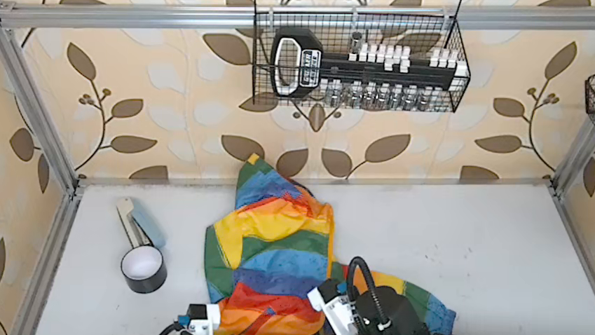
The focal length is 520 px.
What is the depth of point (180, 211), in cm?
118.9
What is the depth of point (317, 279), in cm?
103.2
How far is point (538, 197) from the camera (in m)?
1.21
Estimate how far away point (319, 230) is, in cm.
108.8
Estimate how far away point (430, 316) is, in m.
0.99
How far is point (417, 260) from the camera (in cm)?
109.6
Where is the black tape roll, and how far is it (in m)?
(143, 268), 1.077 m
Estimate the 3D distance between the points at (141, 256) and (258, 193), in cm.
27.5
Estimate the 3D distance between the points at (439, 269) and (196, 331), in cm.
55.8
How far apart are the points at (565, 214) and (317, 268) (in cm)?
64.5
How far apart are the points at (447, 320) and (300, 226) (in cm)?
35.0
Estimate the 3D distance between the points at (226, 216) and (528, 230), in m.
0.67
